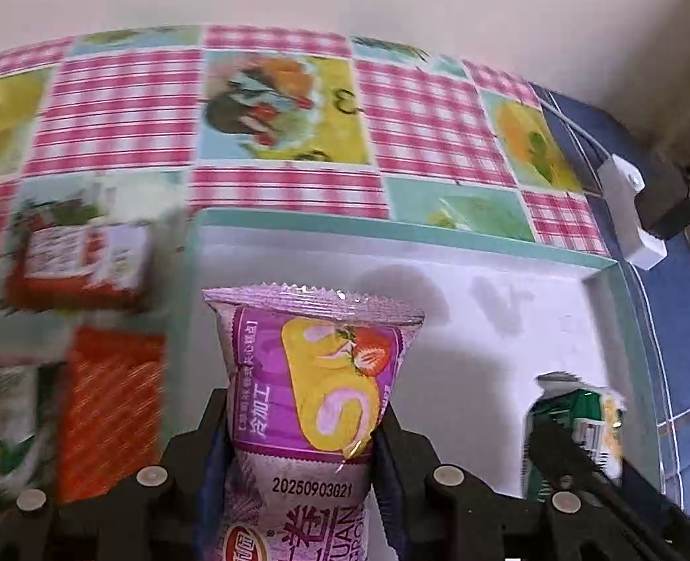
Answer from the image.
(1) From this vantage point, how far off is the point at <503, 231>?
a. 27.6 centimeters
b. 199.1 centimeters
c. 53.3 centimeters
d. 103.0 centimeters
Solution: a.
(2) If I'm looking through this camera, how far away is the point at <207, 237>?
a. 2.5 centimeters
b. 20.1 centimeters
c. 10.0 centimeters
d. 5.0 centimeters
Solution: b.
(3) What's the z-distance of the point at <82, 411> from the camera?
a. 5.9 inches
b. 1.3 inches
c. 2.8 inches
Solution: a.
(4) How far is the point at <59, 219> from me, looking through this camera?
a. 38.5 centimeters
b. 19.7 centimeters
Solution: b.
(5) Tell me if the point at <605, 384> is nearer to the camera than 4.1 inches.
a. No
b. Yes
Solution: a.
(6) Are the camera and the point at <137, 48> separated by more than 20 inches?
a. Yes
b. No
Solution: b.
